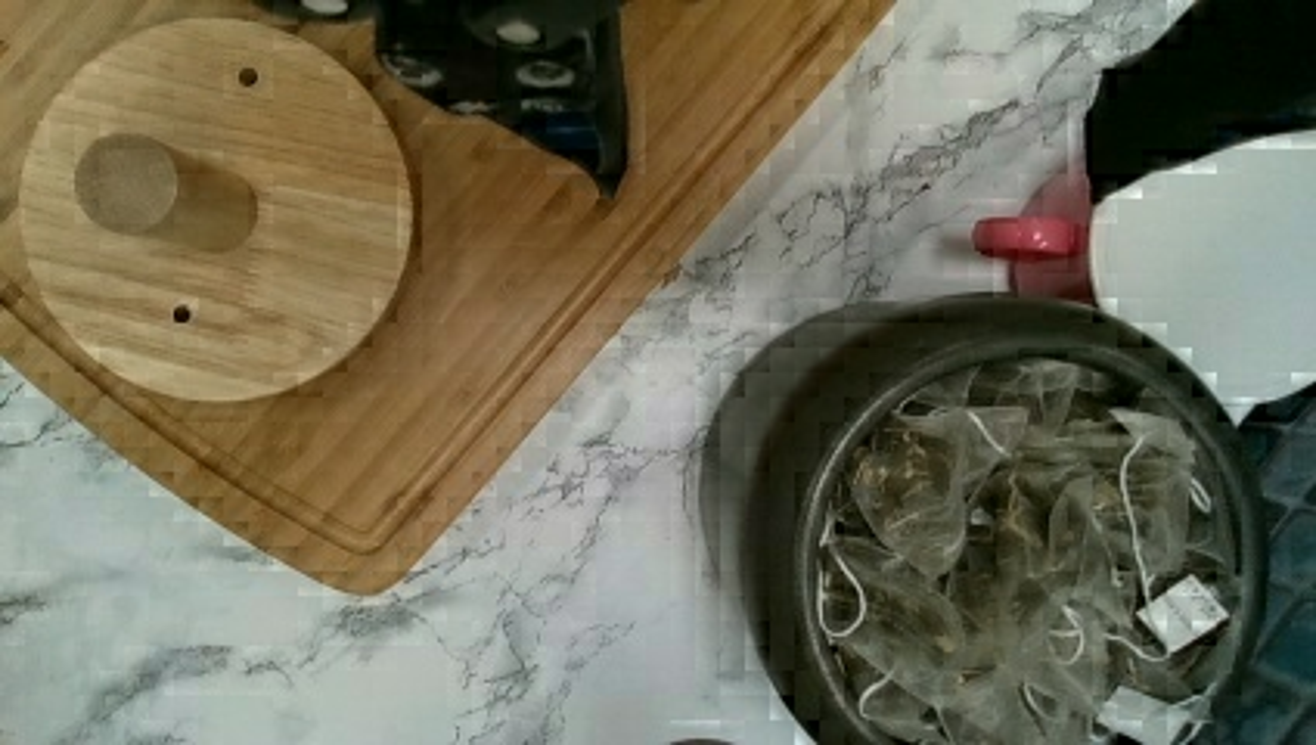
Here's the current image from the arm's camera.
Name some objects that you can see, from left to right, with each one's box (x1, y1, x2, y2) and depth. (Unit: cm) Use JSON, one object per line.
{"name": "wooden cutting board", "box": [0, 0, 891, 593], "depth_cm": 38.3}
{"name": "round wooden lid", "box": [19, 19, 413, 400], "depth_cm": 31.7}
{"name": "tea bag", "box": [832, 624, 897, 677], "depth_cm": 26.8}
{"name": "tea bag", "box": [838, 543, 965, 667], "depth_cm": 26.7}
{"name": "tea bag", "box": [850, 410, 1027, 577], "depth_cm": 26.8}
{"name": "tea bag", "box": [900, 369, 978, 413], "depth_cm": 27.0}
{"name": "tea bag", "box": [947, 522, 999, 667], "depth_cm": 26.6}
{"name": "tea bag", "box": [968, 357, 1080, 431], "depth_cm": 27.1}
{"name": "red mug", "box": [971, 168, 1093, 304], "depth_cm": 34.3}
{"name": "tea bag", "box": [984, 469, 1046, 587], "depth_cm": 26.6}
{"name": "tea bag", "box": [1021, 602, 1114, 717], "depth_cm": 26.9}
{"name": "tea bag", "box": [1046, 475, 1130, 615], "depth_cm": 26.9}
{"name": "white round lid", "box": [1089, 130, 1316, 416], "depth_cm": 33.5}
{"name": "tea bag", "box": [1111, 410, 1195, 466], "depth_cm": 27.1}
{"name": "tea bag", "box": [1111, 639, 1195, 702], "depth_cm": 27.2}
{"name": "tea bag", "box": [1124, 459, 1192, 577], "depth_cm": 27.3}

